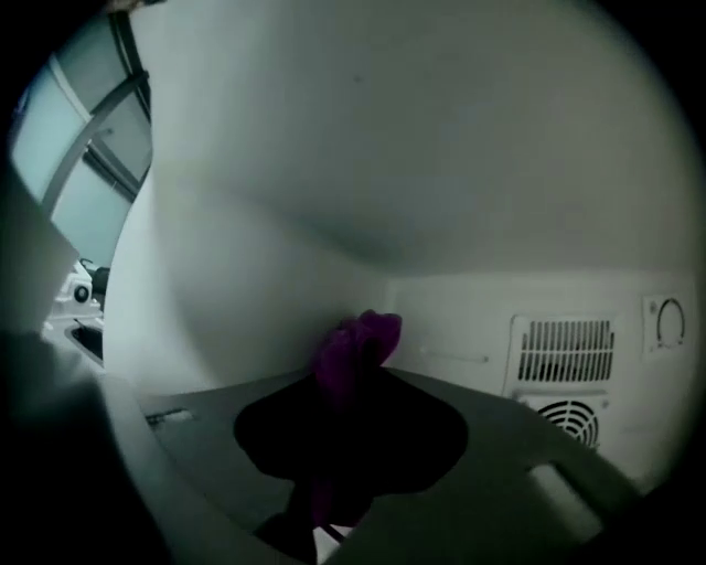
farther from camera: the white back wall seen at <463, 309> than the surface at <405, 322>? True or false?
False.

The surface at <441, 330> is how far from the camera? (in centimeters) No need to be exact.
12 centimeters.

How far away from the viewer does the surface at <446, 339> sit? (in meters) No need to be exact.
0.12 meters.

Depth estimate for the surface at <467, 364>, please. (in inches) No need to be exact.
4 inches.

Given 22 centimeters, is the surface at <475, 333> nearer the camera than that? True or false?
True.

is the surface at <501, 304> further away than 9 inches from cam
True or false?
False.

